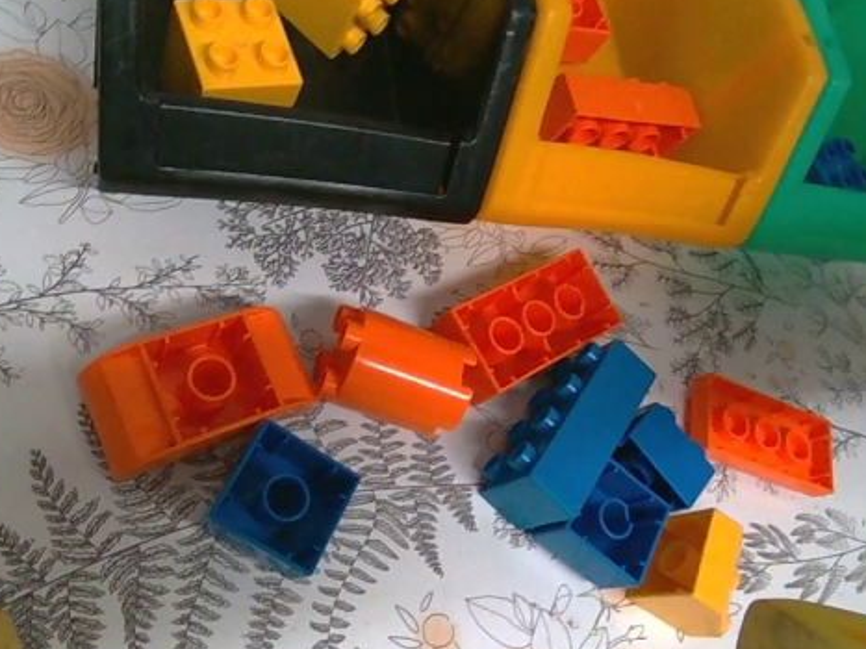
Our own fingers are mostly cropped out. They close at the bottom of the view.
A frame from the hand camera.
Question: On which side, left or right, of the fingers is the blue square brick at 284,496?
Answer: Left.

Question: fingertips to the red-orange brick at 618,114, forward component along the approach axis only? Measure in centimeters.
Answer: ~22.2 centimeters.

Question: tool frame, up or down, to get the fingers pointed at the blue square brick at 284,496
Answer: Down.

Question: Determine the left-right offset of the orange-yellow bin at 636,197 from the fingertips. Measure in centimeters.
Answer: 9.5 centimeters to the right.

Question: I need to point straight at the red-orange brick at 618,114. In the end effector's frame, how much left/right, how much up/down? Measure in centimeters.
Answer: 9.5 centimeters to the right and 4.1 centimeters up.

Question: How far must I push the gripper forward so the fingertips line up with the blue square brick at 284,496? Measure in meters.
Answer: ~0.095 meters.

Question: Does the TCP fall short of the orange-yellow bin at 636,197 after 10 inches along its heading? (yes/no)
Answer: No.

